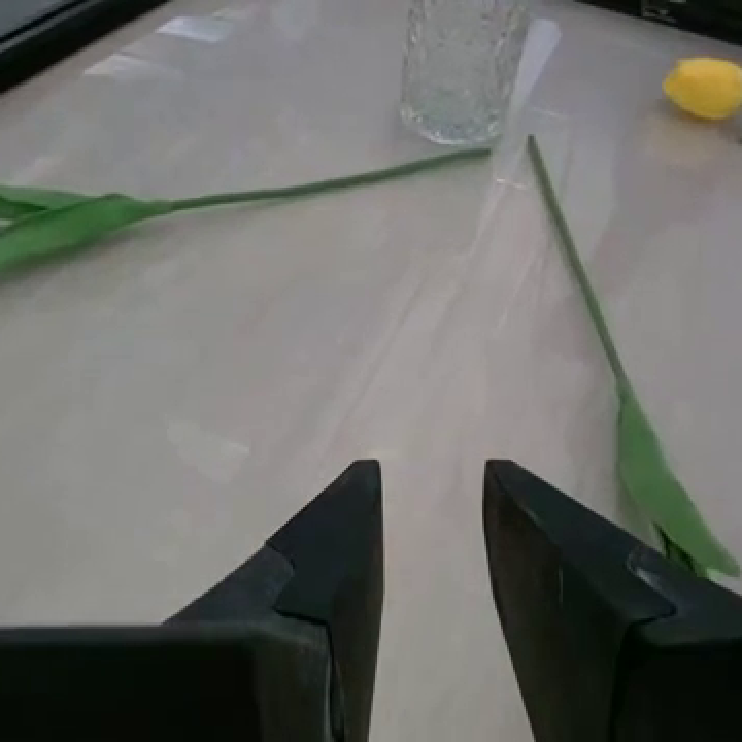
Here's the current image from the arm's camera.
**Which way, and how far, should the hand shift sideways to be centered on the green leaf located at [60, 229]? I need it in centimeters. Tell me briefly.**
Maybe 14.5 centimetres to the left.

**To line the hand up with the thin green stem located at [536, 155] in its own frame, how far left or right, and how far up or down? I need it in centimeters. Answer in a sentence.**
Go 8.4 centimetres to the right and 4.4 centimetres up.

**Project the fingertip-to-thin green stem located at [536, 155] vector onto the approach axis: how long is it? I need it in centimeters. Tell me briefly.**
About 30.9 centimetres.

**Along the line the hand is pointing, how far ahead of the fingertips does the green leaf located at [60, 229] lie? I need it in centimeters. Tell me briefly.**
19.4 centimetres from the fingertips.

